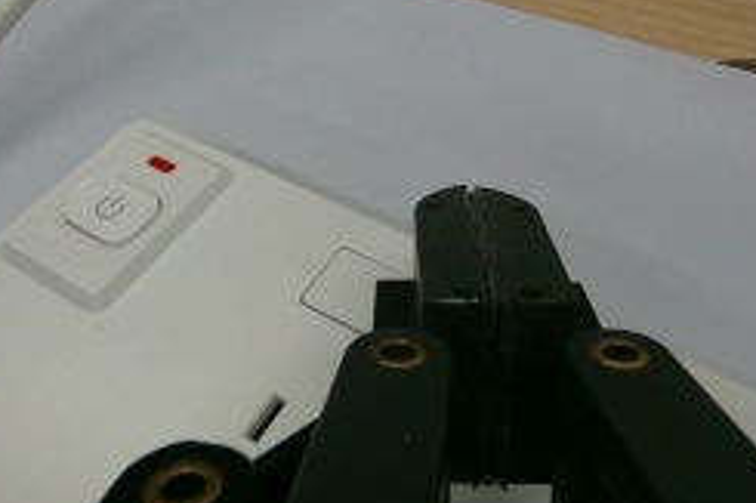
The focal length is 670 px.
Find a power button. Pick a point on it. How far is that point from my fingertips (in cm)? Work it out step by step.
Where the fingertips would meet: at (465, 242), depth ≈ 11.2 cm
Power button: at (112, 211), depth ≈ 12.9 cm
Ahead = object depth - fingertip depth = 12.9 - 11.2 = 1.7 cm
Right of the fingertips ≈ -6.7 cm
Down from the fingertips ≈ -0.5 cm
Distance = sqrt(ahead^2 + right^2 + down^2) = sqrt(1.7^2 + (-6.7)^2 + (-0.5)^2) = 6.9 cm
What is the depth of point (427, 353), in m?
0.07
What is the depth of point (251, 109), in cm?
18.6
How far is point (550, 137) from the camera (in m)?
0.18
